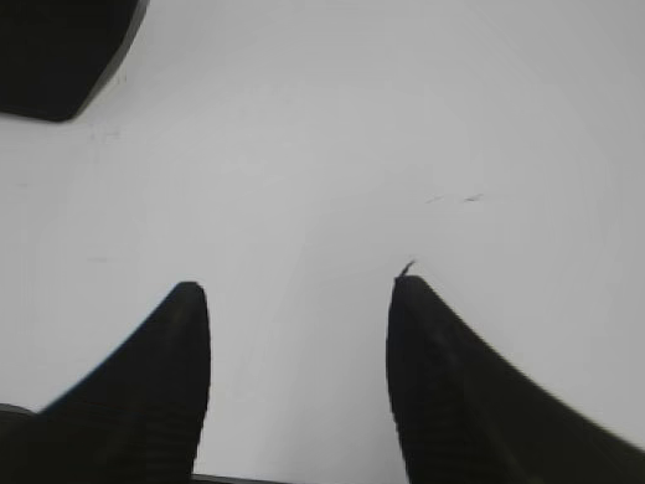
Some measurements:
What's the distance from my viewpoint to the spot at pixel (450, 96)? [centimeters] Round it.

roughly 44cm

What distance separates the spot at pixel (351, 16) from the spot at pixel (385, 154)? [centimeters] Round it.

roughly 14cm

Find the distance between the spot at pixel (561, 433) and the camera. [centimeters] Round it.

roughly 7cm

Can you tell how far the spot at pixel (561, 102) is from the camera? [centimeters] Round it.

roughly 44cm

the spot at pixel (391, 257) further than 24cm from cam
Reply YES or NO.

YES

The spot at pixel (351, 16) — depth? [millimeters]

roughly 477mm

